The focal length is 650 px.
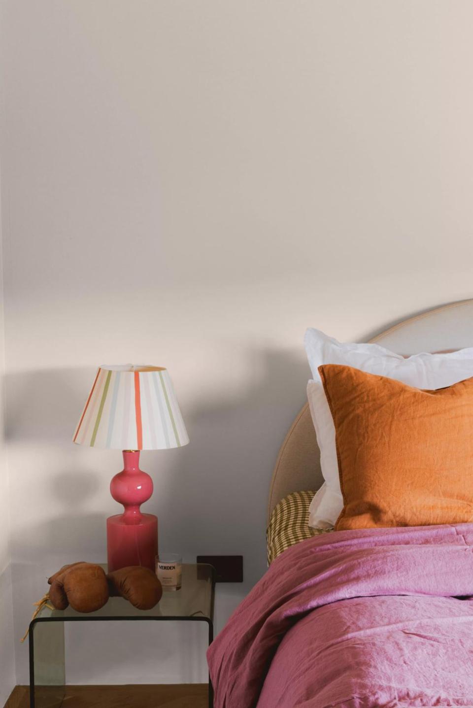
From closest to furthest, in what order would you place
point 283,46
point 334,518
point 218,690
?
point 218,690 → point 334,518 → point 283,46

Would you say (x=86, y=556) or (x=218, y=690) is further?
(x=86, y=556)

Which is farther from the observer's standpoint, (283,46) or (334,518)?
(283,46)

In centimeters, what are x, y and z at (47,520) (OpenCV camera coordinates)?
(-60, 53, 206)

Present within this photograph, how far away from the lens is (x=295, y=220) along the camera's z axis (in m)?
2.02

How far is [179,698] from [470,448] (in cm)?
124

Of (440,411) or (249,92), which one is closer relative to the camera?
(440,411)

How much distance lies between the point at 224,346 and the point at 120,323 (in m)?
0.33

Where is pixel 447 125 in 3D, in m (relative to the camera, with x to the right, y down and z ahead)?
(0.66, -0.71, 2.01)

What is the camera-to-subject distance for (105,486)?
2.06 metres

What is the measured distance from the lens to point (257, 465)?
206 centimetres

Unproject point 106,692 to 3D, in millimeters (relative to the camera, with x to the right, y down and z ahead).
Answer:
(-411, 1071, 2043)

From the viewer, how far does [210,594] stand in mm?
1800

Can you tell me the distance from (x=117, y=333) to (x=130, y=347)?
0.06 meters

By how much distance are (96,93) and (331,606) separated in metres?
1.61

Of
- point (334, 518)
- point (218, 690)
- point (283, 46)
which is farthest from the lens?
point (283, 46)

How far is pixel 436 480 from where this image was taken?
146 cm

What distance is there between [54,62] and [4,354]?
0.91 metres

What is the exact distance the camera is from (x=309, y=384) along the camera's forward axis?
1813 mm

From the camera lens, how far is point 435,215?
80.4 inches

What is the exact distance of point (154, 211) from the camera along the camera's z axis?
79.1 inches

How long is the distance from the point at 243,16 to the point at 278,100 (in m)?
0.27

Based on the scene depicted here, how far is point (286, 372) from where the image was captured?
2.05 meters
